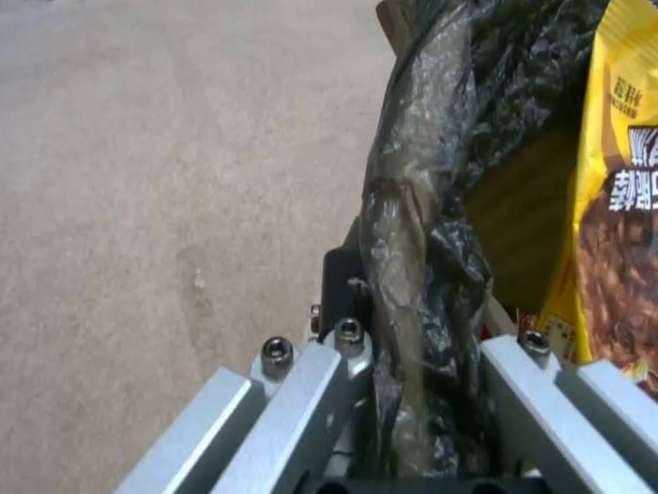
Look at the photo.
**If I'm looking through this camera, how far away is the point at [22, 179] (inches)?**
~23.5 in

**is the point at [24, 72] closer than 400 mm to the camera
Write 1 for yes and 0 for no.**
0

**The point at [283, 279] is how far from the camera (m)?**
~0.504 m

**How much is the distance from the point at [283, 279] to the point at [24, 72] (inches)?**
~29.5 in

